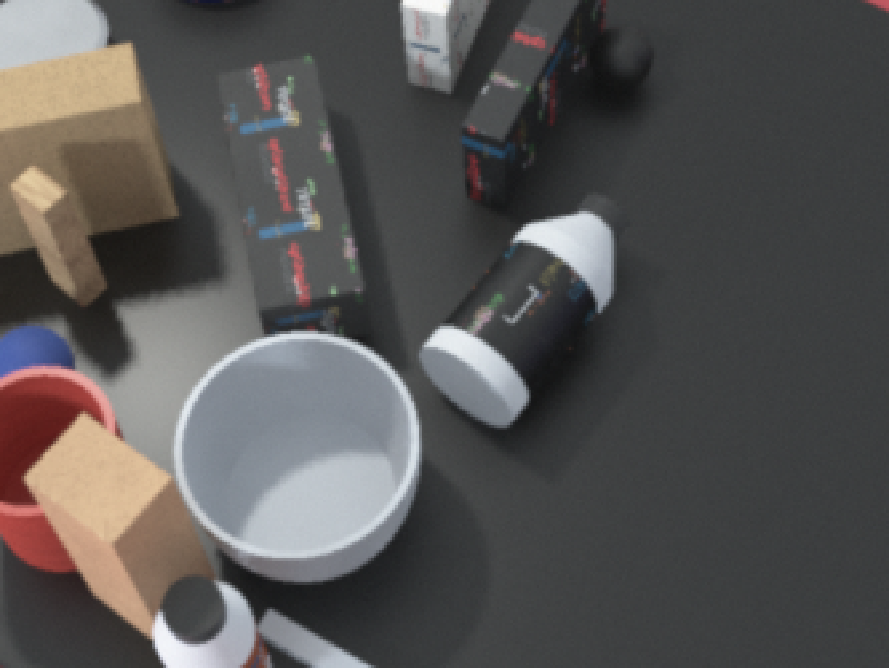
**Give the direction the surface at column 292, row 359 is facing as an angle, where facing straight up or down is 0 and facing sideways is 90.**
Around 85°.

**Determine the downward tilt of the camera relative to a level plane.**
Around 62°.

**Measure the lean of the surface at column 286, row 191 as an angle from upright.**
Around 90°.

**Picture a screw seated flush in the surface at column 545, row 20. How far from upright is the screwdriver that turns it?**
Around 0°.

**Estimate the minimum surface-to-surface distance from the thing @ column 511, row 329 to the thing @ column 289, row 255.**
Around 4.3 centimeters.

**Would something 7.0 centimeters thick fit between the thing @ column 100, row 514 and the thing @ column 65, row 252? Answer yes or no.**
Yes.

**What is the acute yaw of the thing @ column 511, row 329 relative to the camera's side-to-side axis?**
Around 53°.

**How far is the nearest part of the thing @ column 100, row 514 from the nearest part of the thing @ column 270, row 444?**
Around 0.9 centimeters.

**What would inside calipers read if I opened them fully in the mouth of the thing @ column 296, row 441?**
Around 12.1 centimeters.

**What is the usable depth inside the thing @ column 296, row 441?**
Around 6.8 centimeters.

